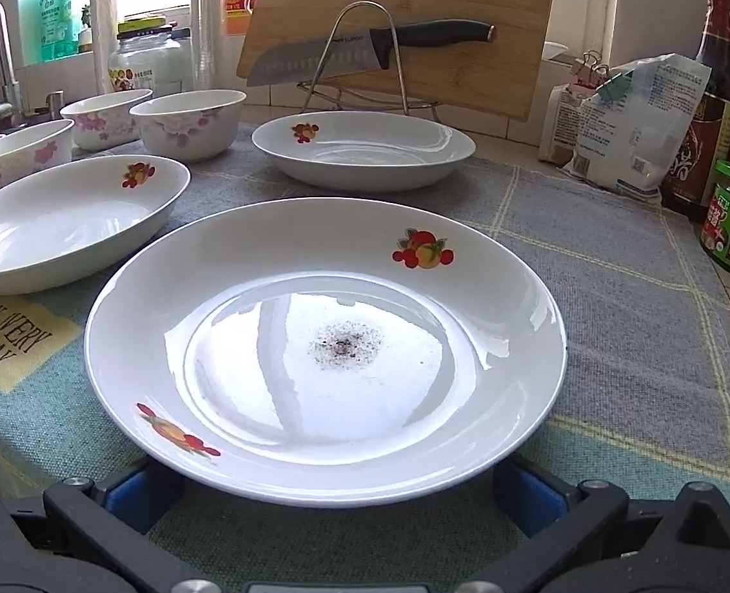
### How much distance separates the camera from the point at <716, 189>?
Approximately 32.1 cm

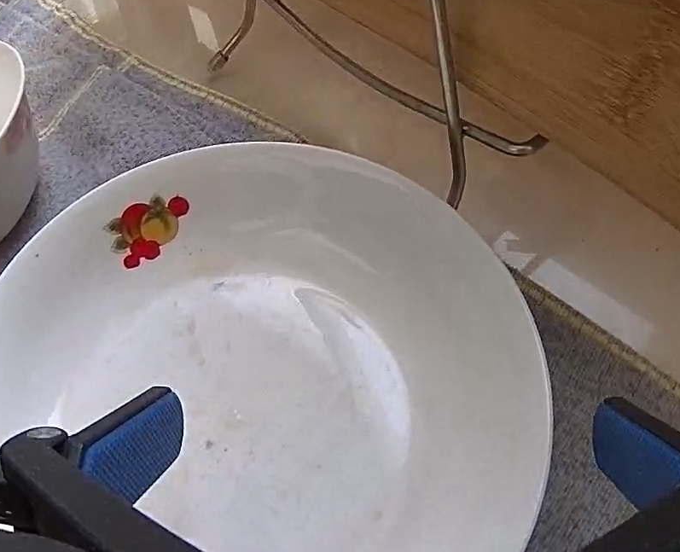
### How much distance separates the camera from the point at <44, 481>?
Approximately 7.6 cm

